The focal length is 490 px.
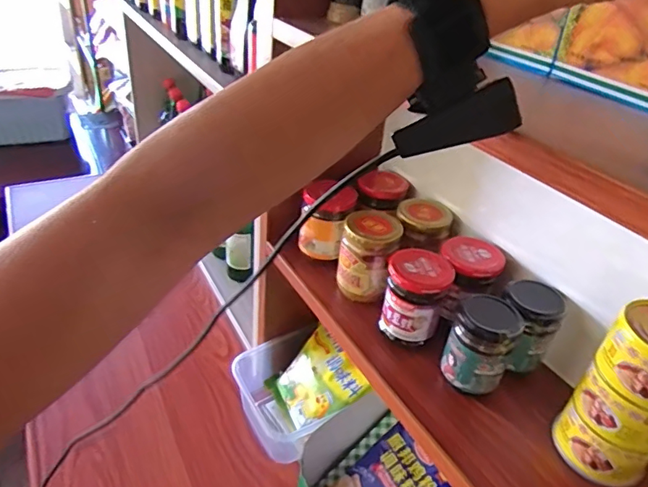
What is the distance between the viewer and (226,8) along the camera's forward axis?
2.228ft

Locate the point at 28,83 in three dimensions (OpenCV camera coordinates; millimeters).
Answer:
(-871, -470, 1455)

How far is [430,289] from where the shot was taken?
1.568ft

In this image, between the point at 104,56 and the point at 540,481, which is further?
the point at 104,56

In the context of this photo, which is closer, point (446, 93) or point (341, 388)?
point (446, 93)

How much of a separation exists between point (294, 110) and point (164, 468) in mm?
629

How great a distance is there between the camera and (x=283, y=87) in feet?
0.758

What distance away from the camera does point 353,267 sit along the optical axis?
1.803 feet

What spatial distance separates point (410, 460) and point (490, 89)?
0.495 metres

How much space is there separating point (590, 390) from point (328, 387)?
14.62 inches

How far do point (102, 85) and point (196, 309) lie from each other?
1224 mm

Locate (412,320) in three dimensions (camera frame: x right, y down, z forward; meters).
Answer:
(0.089, 0.078, 0.498)

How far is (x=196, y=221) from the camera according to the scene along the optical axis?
231 mm

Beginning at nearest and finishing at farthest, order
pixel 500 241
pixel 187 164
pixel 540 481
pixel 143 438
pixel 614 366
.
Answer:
pixel 187 164
pixel 614 366
pixel 540 481
pixel 500 241
pixel 143 438

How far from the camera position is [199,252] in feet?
0.815

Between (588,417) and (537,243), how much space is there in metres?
0.178

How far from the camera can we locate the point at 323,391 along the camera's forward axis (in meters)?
0.695

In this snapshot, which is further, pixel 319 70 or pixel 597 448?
pixel 597 448

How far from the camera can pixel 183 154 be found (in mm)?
226

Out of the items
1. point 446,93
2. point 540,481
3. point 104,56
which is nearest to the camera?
point 446,93

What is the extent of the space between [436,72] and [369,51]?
0.134 feet

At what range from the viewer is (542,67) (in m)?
0.417

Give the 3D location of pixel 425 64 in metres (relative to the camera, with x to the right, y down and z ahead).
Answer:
(0.051, -0.089, 0.248)
